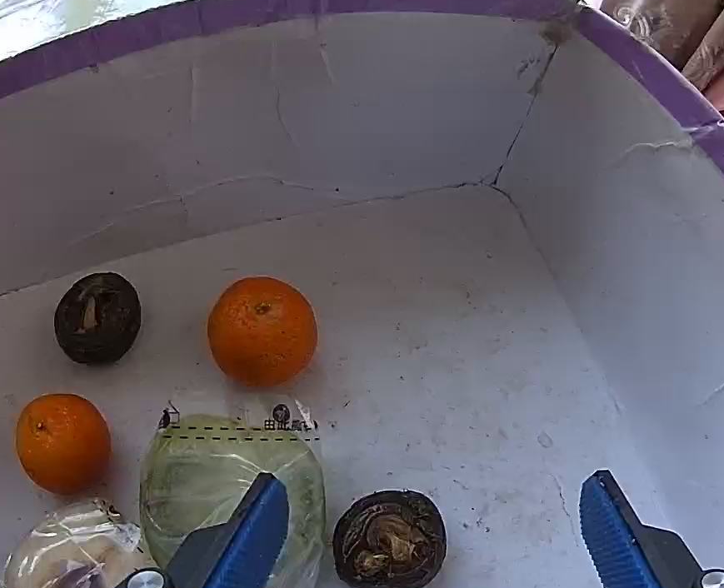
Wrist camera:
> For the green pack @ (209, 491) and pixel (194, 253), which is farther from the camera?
Pixel (194, 253)
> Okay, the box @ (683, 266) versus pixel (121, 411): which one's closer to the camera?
The box @ (683, 266)
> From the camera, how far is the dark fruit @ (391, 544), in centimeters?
~14.8 centimeters
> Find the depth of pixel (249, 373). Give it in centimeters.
~18.2 centimeters
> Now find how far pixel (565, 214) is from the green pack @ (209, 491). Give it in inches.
~7.2 inches
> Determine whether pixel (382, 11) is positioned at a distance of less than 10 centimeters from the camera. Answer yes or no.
No
